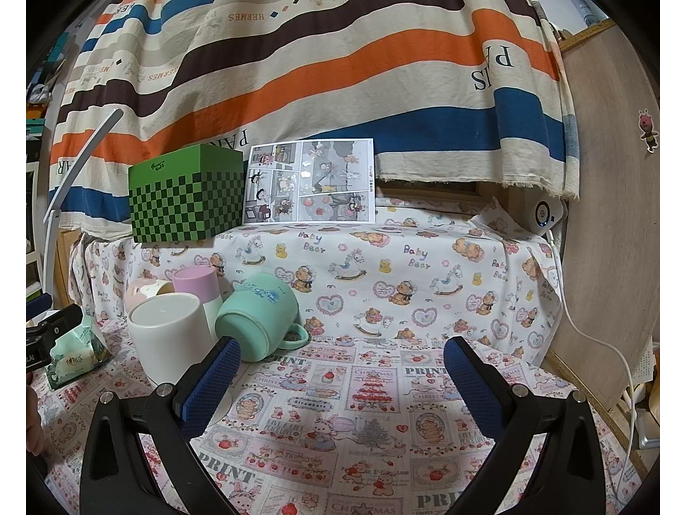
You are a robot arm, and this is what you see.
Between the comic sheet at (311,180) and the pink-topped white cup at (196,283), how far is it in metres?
Approximately 0.248 metres.
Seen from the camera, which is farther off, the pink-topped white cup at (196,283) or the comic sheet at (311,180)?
The comic sheet.
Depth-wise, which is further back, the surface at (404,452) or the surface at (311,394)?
The surface at (311,394).
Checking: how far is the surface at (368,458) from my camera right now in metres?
Approximately 0.153 metres.
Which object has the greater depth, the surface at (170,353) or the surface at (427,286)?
The surface at (427,286).
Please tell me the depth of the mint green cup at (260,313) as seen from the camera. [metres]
Approximately 0.254 metres.
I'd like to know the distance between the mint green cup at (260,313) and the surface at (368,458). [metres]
Approximately 0.183 metres.
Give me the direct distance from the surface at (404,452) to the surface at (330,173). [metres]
Approximately 0.402 metres.
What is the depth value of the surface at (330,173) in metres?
Approximately 0.394 metres.
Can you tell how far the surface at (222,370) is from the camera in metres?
Approximately 0.085 metres.
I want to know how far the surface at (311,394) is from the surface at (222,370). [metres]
Approximately 0.172 metres.
